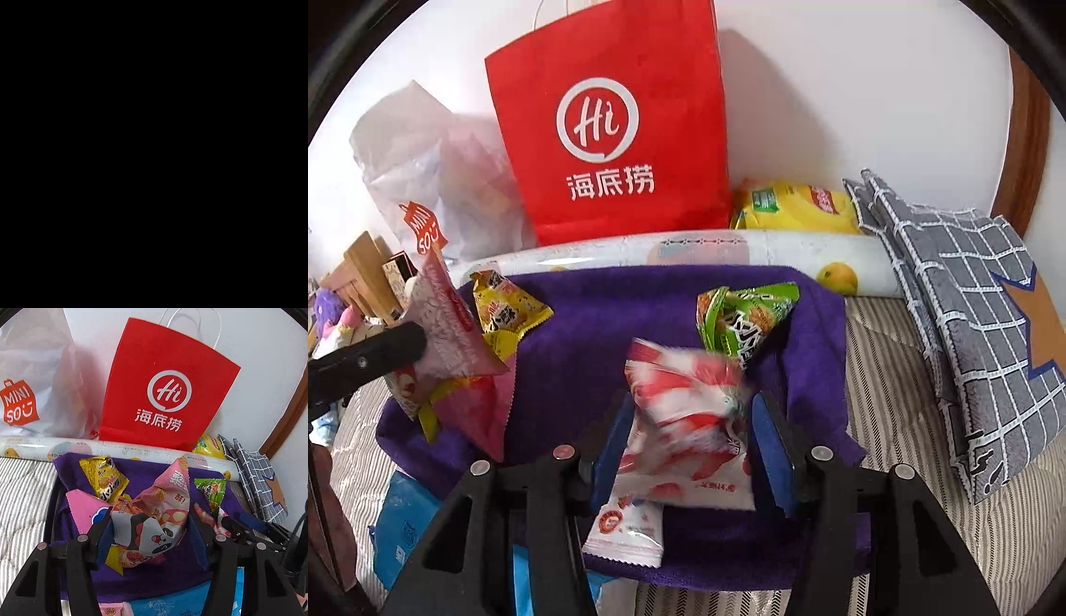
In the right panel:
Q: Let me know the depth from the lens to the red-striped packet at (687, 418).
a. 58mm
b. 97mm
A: b. 97mm
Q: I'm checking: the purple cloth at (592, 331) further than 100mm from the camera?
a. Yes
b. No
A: a. Yes
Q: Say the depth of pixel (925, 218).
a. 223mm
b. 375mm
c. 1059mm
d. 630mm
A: a. 223mm
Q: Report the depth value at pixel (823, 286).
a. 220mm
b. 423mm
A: a. 220mm
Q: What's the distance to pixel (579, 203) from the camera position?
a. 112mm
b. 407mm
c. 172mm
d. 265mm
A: d. 265mm
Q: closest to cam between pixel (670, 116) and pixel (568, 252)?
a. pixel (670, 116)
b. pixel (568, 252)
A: a. pixel (670, 116)
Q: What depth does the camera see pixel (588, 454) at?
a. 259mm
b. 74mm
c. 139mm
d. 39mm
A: b. 74mm
